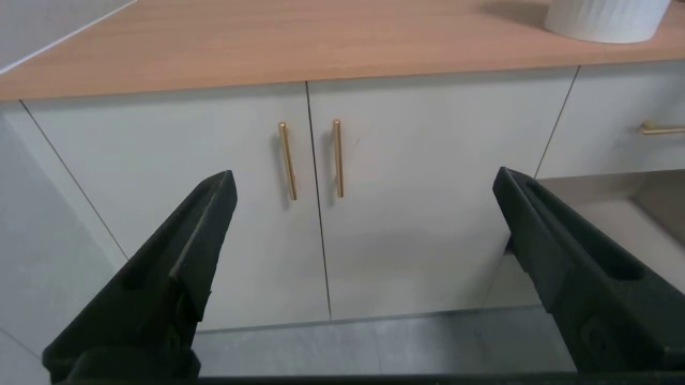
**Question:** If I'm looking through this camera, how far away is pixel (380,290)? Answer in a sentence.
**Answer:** The distance between the lens and pixel (380,290) is 0.861 meters.

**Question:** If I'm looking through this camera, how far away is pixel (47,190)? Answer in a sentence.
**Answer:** The distance between the lens and pixel (47,190) is 0.546 meters.

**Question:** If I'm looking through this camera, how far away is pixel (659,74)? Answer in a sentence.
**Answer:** The distance between the lens and pixel (659,74) is 0.535 meters.

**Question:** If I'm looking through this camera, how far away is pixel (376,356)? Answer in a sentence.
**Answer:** The distance between the lens and pixel (376,356) is 0.979 meters.

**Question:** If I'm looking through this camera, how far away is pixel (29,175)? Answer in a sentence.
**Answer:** The distance between the lens and pixel (29,175) is 0.513 meters.

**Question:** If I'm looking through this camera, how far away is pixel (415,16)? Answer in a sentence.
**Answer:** The distance between the lens and pixel (415,16) is 0.702 meters.

